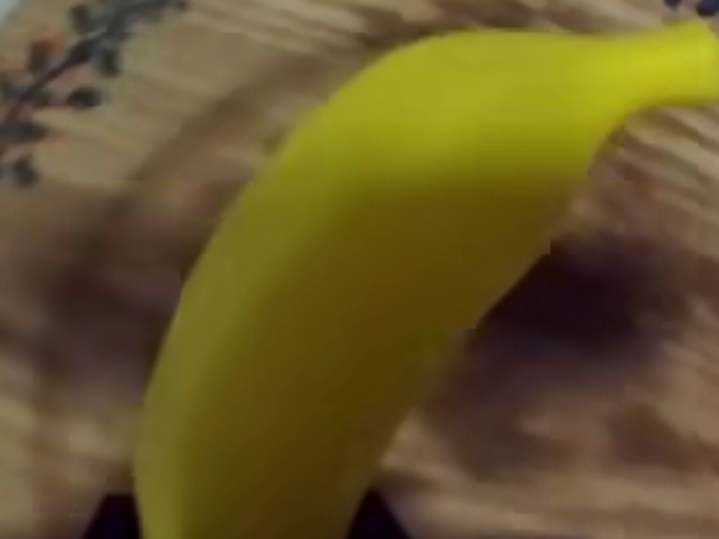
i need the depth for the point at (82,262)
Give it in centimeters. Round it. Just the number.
22
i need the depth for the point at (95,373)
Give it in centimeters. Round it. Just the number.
23
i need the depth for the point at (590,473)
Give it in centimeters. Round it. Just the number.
23
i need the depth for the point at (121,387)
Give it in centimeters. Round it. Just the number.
23
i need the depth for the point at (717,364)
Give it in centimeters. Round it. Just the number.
22
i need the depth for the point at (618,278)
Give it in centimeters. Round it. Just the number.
22
